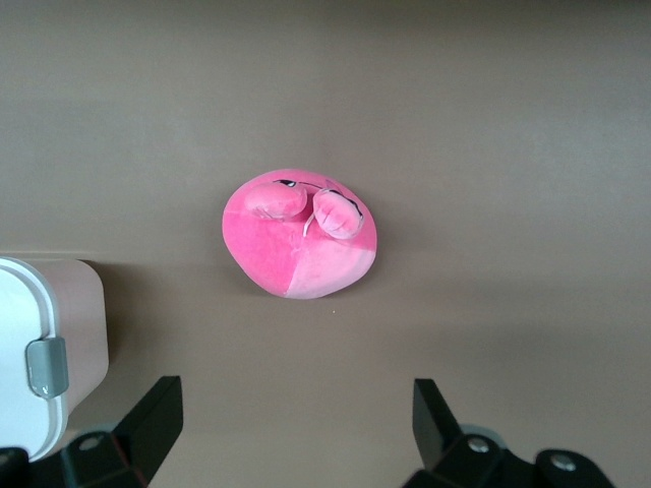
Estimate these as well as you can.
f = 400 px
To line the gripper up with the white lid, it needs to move 30.8 centimetres to the left.
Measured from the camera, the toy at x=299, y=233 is 40.7 centimetres away.
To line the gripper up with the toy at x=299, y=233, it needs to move 1.6 centimetres to the left.
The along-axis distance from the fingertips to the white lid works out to 24.7 centimetres.
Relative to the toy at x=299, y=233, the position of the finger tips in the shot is lower.
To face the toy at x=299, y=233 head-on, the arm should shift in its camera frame up.
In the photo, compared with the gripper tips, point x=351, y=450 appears lower.
